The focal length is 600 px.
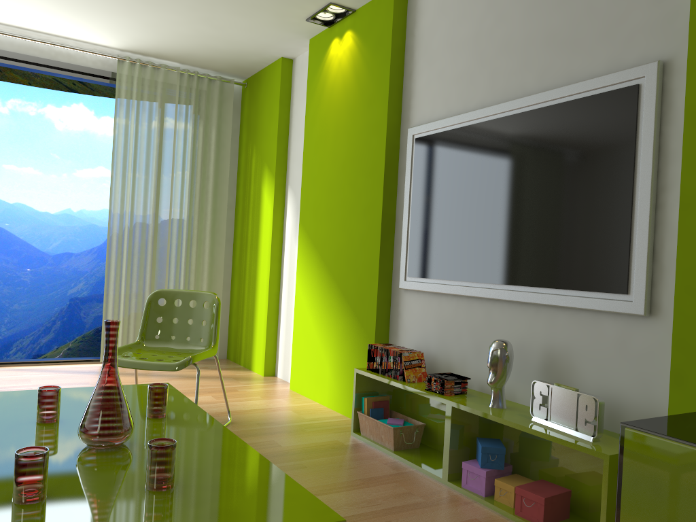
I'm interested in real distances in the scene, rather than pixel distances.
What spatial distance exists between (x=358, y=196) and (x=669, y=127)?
1.97 metres

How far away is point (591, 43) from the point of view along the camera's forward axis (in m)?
2.50

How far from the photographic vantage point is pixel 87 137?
10663mm

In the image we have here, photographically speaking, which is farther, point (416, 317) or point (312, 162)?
point (312, 162)

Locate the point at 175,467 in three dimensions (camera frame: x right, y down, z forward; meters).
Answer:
(-0.50, 0.60, 1.76)

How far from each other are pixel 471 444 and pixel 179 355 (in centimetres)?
165

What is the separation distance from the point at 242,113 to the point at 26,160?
6.44m

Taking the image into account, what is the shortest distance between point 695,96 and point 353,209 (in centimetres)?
217

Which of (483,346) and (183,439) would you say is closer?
(183,439)

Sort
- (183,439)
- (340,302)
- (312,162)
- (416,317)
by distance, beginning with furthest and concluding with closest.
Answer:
(312,162)
(340,302)
(416,317)
(183,439)

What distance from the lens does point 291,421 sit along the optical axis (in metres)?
3.62

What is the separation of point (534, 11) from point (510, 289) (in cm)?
128

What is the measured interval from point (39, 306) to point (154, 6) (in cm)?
790

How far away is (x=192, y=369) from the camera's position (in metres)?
5.09

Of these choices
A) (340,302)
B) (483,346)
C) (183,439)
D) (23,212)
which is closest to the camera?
(183,439)

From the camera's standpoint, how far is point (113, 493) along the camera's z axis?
5.07ft

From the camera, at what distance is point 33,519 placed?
1375 mm

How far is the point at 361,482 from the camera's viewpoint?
8.80 ft

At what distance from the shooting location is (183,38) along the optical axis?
466cm

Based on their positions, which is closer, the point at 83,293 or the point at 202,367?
the point at 202,367

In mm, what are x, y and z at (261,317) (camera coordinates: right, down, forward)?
(-727, 476, 5055)

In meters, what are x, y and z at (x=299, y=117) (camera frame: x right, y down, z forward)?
(-0.39, -1.15, 4.85)

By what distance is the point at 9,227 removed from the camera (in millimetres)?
10170
